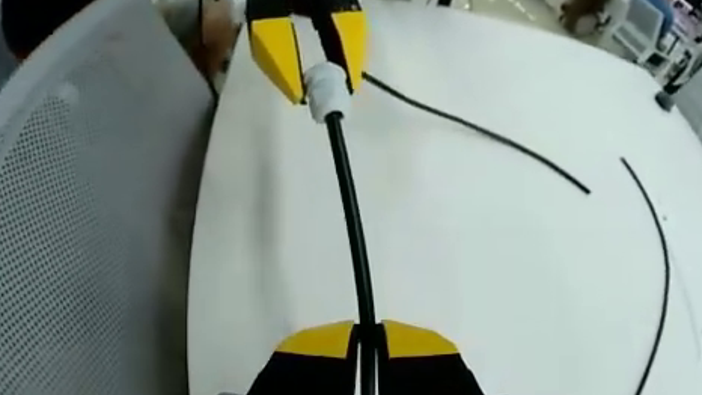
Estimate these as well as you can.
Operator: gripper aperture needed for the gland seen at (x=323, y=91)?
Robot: Approximately 0.7 inches.
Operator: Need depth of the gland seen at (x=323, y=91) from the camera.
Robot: Approximately 5.6 inches.
